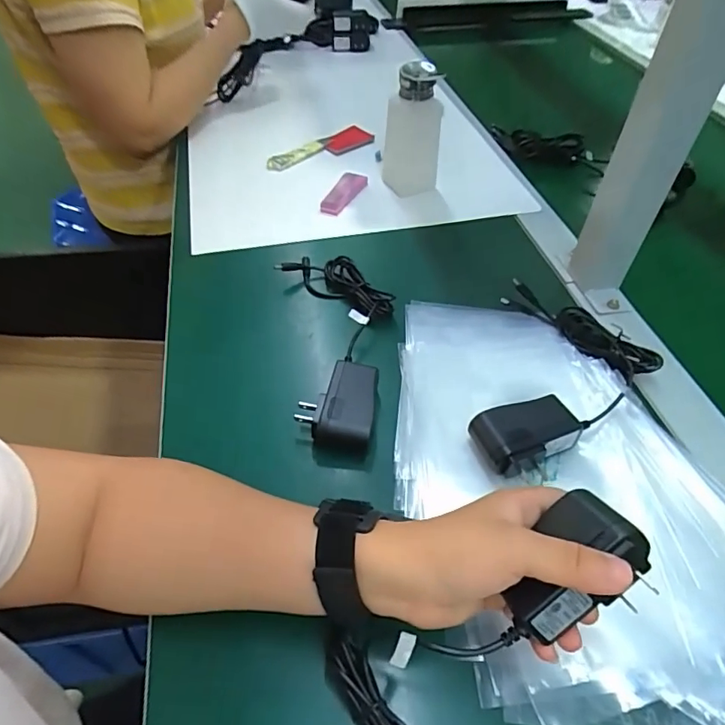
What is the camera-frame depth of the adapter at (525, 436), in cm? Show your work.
Opposite edges: (482, 454), (567, 408)
Physical size across the line of sight ≈ 7.2 cm
Apparent size = √((567 − 482)² + (454 − 408)²) = 97 px
Focal length ≈ 510 px
Distance = focal length × physical size / apparent size = 510 × 7.2 / 97 = 37.9 cm
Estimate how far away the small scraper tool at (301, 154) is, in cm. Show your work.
Opposite edges: (267, 168), (368, 132)
Physical size across the line of sight ≈ 14.8 cm
Apparent size = √((368 − 267)² + (168 − 132)²) = 107 px
Distance = focal length × physical size / apparent size = 510 × 14.8 / 107 = 70.5 cm
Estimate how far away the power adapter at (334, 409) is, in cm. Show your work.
Opposite edges: (338, 360), (338, 450)
Physical size across the line of sight ≈ 7.1 cm
Apparent size = 450 − 360 = 90 px
Distance = focal length × physical size / apparent size = 510 × 7.1 / 90 = 40.2 cm
